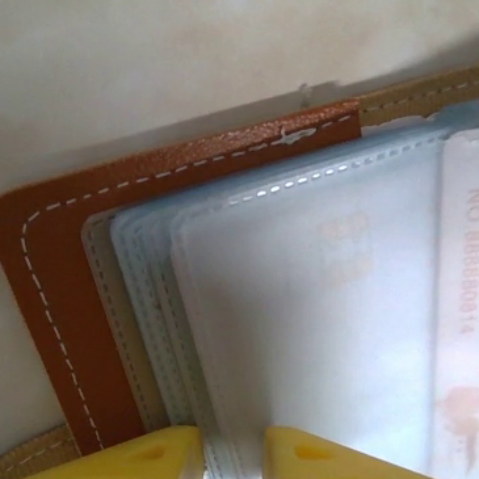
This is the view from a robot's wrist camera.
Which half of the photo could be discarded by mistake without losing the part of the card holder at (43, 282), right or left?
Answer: right
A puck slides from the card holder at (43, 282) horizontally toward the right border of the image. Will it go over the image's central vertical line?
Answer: yes
